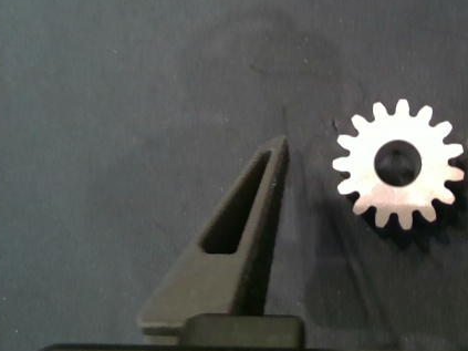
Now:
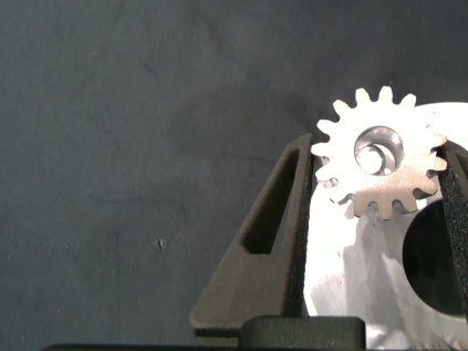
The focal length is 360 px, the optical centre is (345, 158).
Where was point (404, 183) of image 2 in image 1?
moved
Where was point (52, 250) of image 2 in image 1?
[212, 123]
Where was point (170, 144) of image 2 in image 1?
[344, 12]
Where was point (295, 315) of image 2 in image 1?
on the gripper
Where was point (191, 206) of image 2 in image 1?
[371, 84]
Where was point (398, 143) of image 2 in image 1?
moved
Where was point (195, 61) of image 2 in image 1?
out of view
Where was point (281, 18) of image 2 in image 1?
out of view
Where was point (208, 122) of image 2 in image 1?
out of view
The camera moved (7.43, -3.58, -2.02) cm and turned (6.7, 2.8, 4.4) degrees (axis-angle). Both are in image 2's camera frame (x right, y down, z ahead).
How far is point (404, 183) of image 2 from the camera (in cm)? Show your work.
Same point in image 1: it moved, so can't triangulate
Depth by eye ~ 10.5 cm
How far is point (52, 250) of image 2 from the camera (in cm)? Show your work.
Same point in image 1: (212, 123)
Lens distortion: small
Without the rotation = (212, 123) rotated by (-6.7, -2.8, -4.4) degrees = (191, 176)
Disparity in x = 191 - 52 = 139 px
Pixels from centre = 191 - 345 = -154 px
Depth = (focal length * move right - pixels from centre * move ahead) / disparity = (360 * 7.43 - (-154) * (-2.02)) / 139 = (2674.8 - 311.08) / 139 = 2363.72 / 139 = 17.0 cm
